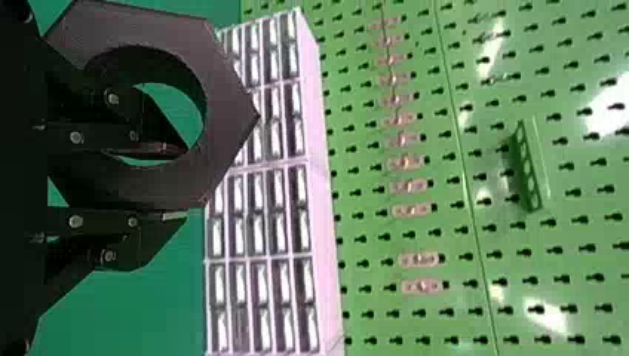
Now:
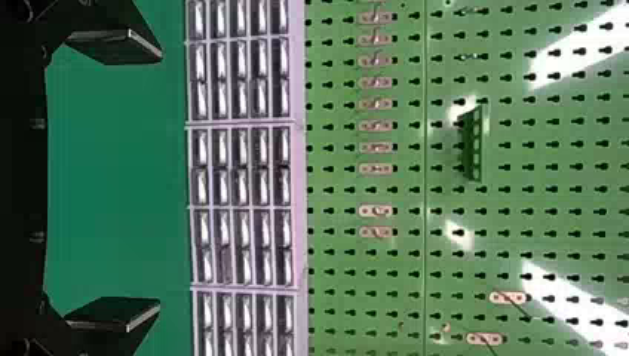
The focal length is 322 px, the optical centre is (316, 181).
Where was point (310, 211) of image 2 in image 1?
[342, 266]
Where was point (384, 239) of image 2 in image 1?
[434, 295]
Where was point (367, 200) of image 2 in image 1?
[406, 248]
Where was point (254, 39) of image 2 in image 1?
[267, 87]
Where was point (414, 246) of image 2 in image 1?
[474, 303]
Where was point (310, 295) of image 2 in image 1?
out of view
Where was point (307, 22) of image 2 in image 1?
[325, 75]
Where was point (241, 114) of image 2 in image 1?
[256, 159]
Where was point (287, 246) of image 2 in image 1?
[309, 302]
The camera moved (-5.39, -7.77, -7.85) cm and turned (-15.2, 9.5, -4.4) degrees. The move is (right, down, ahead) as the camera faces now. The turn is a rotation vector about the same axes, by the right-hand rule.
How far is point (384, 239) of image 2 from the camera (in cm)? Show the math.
Same point in image 1: (434, 295)
Lens distortion: small
Without the rotation = (434, 295) rotated by (15.2, -9.5, 4.4) degrees = (366, 208)
Shift in y = 208 - 239 = -31 px
Pixels from centre = 208 - 181 = 27 px
Depth = (focal length * move down - pixels from centre * move ahead) / shift = (322 * (-7.77) - 27 * (-7.85)) / (-31) = (-2501.94 - (-211.95)) / (-31) = -2289.99 / (-31) = 73.9 cm
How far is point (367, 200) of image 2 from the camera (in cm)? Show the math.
Same point in image 1: (406, 248)
Lens distortion: small
Without the rotation = (406, 248) rotated by (15.2, -9.5, 4.4) degrees = (347, 165)
Shift in y = 165 - 200 = -35 px
Pixels from centre = 165 - 181 = -16 px
Depth = (focal length * move down - pixels from centre * move ahead) / shift = (322 * (-7.77) - (-16) * (-7.85)) / (-35) = (-2501.94 - 125.6) / (-35) = -2627.54 / (-35) = 75.1 cm
